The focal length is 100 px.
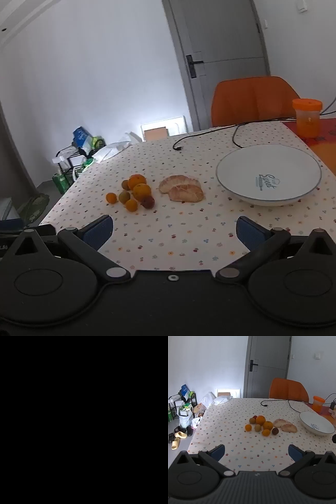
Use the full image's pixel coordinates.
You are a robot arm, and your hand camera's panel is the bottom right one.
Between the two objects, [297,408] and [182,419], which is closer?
[297,408]

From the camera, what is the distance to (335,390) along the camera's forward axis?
74.8cm

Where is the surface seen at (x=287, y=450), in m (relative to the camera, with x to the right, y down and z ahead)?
(0.114, 0.098, 0.288)

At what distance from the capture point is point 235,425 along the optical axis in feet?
1.283

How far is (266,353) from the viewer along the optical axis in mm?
1540

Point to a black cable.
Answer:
(289, 404)

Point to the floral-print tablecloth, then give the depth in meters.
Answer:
(245, 452), 0.273 meters

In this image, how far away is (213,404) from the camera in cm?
56.0

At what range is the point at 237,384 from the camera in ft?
5.894

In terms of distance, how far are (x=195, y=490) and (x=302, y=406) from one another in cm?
78.6

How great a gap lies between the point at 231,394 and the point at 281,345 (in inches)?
58.60

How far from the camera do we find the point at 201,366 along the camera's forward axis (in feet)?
4.826

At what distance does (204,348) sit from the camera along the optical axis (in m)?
1.279

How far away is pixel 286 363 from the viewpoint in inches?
66.15

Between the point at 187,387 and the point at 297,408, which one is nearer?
the point at 297,408

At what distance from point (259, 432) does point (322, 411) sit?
2.144 feet

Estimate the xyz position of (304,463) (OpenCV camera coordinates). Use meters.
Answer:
(0.043, 0.036, 0.065)

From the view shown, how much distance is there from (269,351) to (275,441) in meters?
1.878

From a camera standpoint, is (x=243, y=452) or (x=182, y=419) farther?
(x=182, y=419)
